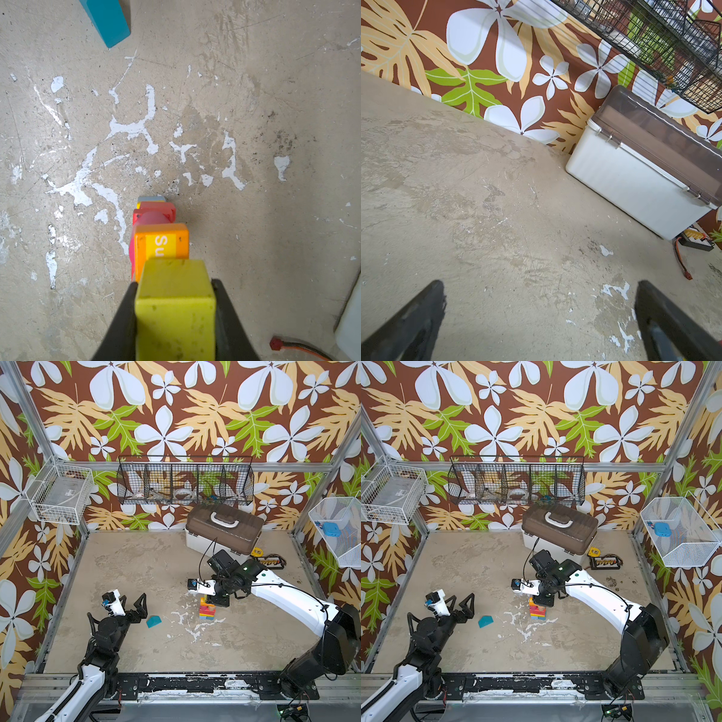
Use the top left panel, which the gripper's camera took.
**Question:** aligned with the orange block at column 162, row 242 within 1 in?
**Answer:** yes

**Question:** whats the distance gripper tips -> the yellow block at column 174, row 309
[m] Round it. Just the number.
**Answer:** 0.02

